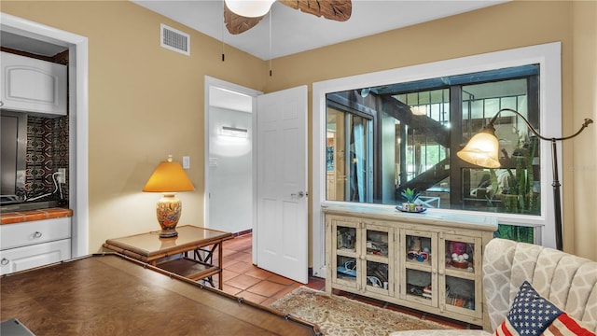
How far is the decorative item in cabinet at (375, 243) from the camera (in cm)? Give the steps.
Edges: (377, 230), (377, 255)
Real span ≈ 22.4 cm
Span in the image = 255 − 230 = 25 px
Focal length ≈ 310 px
Distance from the camera = focal length × real span ÷ span in the image = 310 × 22.4 ÷ 25 = 277.8 cm
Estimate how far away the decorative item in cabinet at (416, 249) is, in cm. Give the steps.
Edges: (418, 235), (418, 262)
Real span ≈ 22.3 cm
Span in the image = 262 − 235 = 27 px
Distance from the camera = focal length × real span ÷ span in the image = 310 × 22.3 ÷ 27 = 256.0 cm
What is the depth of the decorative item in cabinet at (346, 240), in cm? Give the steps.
Edges: (346, 226), (346, 250)
Real span ≈ 22.6 cm
Span in the image = 250 − 226 = 24 px
Distance from the camera = focal length × real span ÷ span in the image = 310 × 22.6 ÷ 24 = 291.9 cm
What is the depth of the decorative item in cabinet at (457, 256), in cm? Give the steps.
Edges: (459, 241), (459, 269)
Real span ≈ 21.8 cm
Span in the image = 269 − 241 = 28 px
Distance from the camera = focal length × real span ÷ span in the image = 310 × 21.8 ÷ 28 = 241.4 cm
